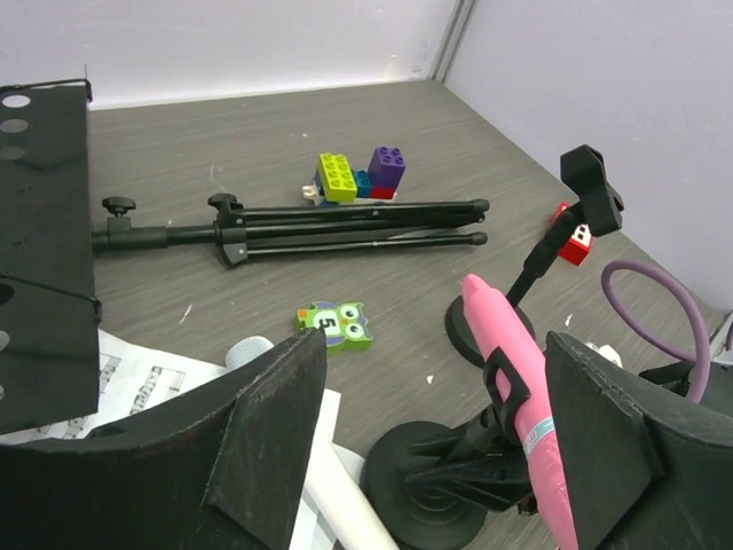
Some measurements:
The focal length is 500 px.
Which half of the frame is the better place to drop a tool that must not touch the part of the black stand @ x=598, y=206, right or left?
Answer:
left
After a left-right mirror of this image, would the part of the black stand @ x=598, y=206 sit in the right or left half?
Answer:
left
